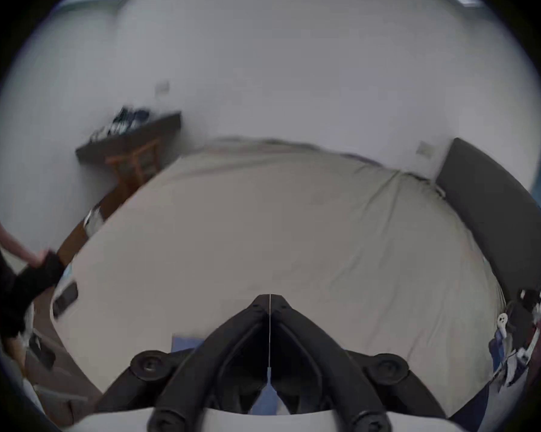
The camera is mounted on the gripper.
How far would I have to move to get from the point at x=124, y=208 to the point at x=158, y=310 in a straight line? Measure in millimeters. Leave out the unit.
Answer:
563
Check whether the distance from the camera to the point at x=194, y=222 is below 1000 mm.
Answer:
yes
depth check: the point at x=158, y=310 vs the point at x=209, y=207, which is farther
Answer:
point at x=209, y=207
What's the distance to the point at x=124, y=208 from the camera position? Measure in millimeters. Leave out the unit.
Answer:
613
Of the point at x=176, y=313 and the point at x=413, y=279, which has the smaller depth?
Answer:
point at x=176, y=313
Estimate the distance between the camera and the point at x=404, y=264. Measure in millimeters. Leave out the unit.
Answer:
484
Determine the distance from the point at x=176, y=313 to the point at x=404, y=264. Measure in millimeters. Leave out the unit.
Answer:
735
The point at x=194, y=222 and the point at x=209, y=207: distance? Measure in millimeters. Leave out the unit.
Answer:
100
